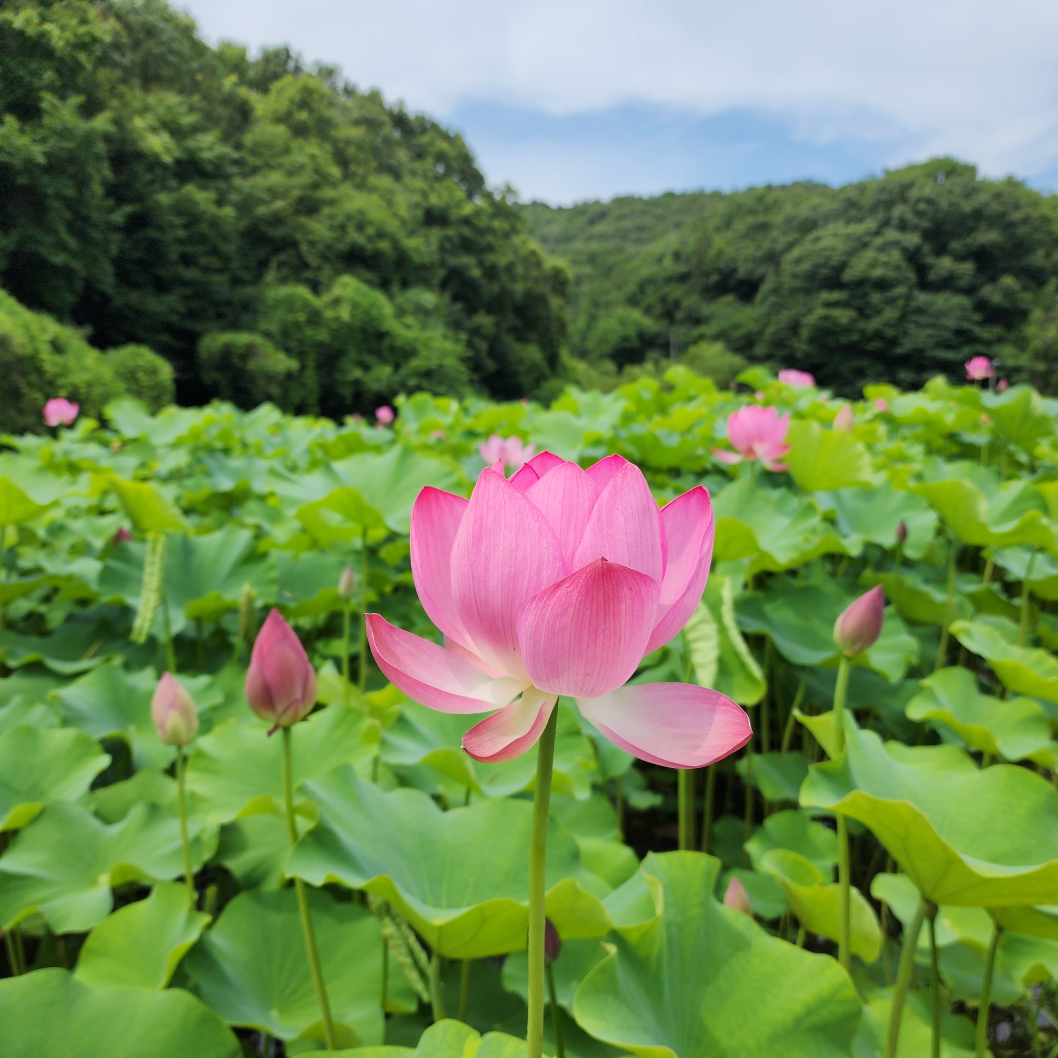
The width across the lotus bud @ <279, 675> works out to 2 inches.
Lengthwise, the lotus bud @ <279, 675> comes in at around 4 inches.
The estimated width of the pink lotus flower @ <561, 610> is 7 inches.
